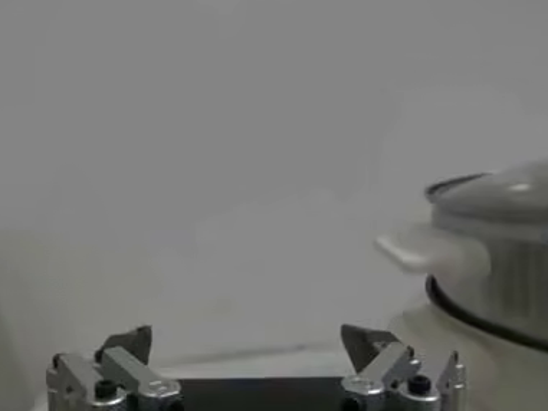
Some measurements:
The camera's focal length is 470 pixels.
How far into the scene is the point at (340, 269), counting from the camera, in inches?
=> 24.5 in
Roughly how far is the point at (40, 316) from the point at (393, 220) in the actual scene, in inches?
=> 18.7 in
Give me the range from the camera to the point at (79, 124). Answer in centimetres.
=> 57.2 cm
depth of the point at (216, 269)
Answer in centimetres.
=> 60.6 cm
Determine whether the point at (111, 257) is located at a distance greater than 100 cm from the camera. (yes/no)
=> no
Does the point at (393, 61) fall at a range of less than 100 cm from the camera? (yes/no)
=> yes
